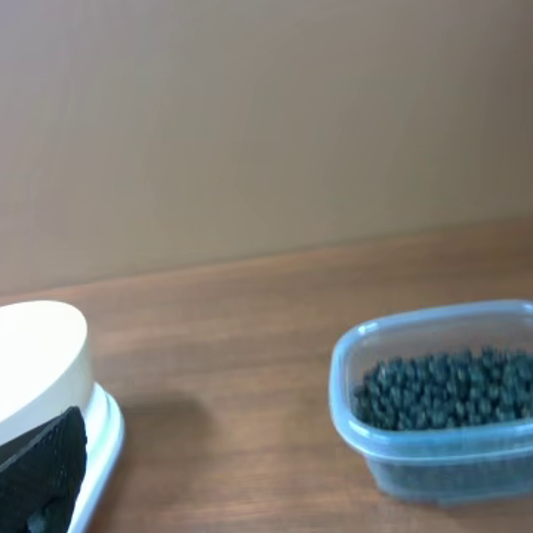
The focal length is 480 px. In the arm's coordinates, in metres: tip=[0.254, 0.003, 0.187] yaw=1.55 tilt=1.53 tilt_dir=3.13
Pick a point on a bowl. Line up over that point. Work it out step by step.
Bowl: at (444, 467)
Where the gripper would land: below the image
Offset right in the image ≈ 0.043 m
Offset up in the image ≈ 0.113 m
Image right, in the arm's axes = (cos(yaw), sin(yaw)) = (cos(1.55), sin(1.55)) = (0.021, 1.000)
Image up, in the arm's axes = (-sin(yaw), cos(yaw)) = (-1.000, 0.021)
Move = offset right · image right + offset up · image up = 0.043 · (0.021, 1.000) + 0.113 · (-1.000, 0.021) = (-0.112, 0.045) m
New position = tip + move = (0.254, 0.003) + (-0.112, 0.045) = (0.142, 0.048) m
Length of the move = √((-0.112)² + 0.045²) = 0.121 m
Lined up before moving (within 0.02 m)? 0.121 ≥ 0.02, so no
